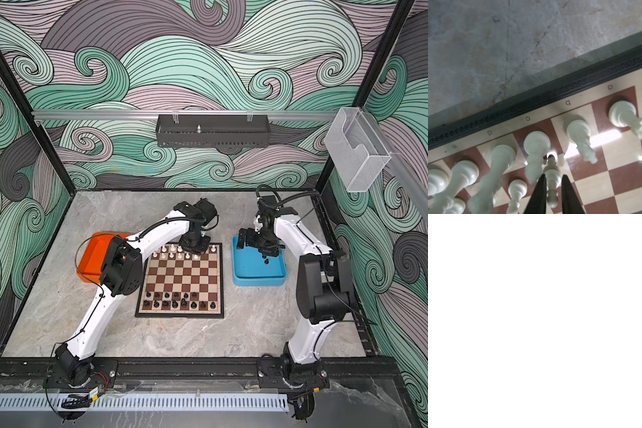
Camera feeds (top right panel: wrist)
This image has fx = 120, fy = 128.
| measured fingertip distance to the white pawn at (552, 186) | 0.007 m |
